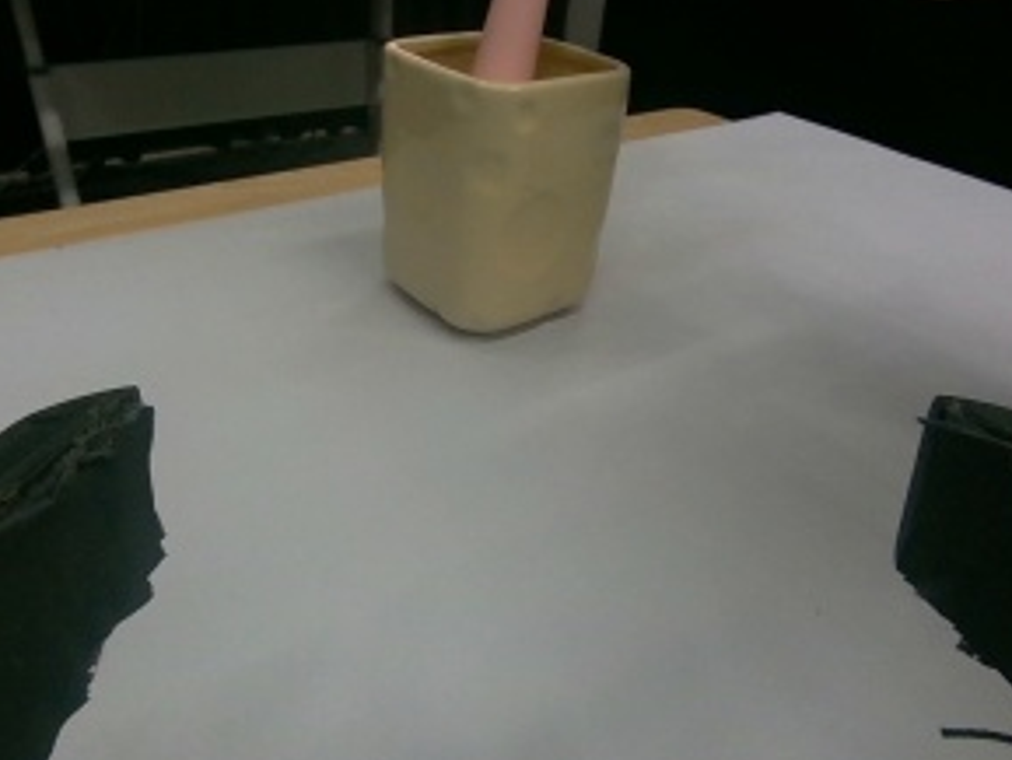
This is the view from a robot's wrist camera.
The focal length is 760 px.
Q: To crop the cup out of the photo while keeping the pink handle, which edge should you trim from: top or bottom?
A: Bottom.
Q: Scanning the photo from top to bottom, do you reach the pink handle after the cup?
A: No.
